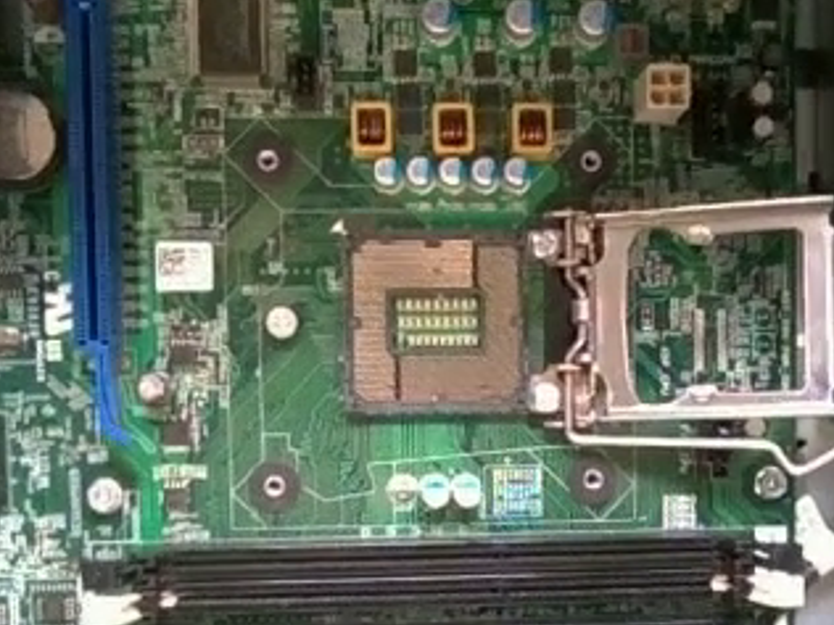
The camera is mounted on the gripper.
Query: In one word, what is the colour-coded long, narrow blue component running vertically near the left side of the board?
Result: Slot
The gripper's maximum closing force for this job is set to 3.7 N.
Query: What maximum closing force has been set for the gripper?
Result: The maximum closing force has been set to 3.7 N.
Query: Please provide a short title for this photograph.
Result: Green motherboard with open CPU socket
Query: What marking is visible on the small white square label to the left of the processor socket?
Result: The label bears a dark, square matrix-style code.
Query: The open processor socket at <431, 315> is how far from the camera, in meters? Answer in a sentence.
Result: Relative to the camera, the open processor socket at <431, 315> sits at a depth of 0.242 m.
